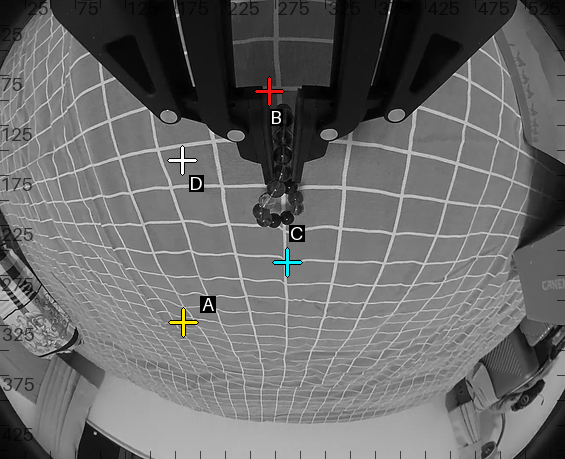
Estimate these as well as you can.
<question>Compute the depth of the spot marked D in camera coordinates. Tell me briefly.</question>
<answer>Roughly 151 millimetres.</answer>
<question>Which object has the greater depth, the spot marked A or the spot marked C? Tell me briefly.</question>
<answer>The spot marked A, by depth.</answer>
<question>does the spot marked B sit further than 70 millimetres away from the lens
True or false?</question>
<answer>true</answer>
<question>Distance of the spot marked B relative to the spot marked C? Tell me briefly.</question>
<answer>Just about 150 millimetres.</answer>
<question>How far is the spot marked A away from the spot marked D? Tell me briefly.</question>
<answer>approx 289 millimetres</answer>
